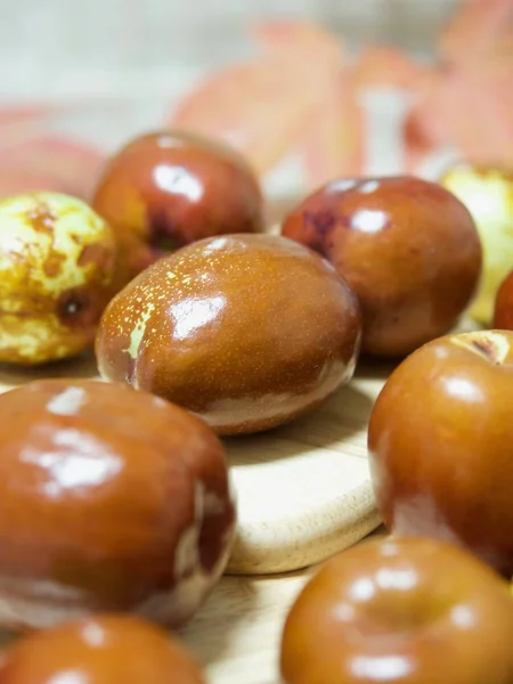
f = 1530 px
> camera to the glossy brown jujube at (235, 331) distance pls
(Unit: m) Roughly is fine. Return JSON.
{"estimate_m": 0.20}
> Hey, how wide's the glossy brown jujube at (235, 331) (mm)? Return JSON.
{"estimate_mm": 26}
